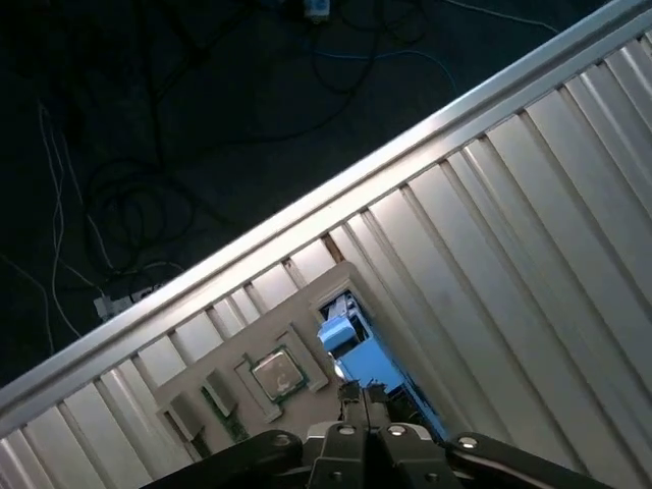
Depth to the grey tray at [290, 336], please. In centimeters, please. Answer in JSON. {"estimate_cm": 33.1}
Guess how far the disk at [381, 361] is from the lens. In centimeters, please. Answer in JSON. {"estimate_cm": 18.7}
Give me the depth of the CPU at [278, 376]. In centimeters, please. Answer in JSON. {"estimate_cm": 32.7}
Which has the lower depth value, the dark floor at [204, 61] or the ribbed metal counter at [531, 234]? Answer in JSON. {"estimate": "ribbed metal counter"}
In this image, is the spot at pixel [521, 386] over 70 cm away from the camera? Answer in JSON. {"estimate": false}
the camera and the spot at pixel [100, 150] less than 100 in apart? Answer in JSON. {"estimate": true}
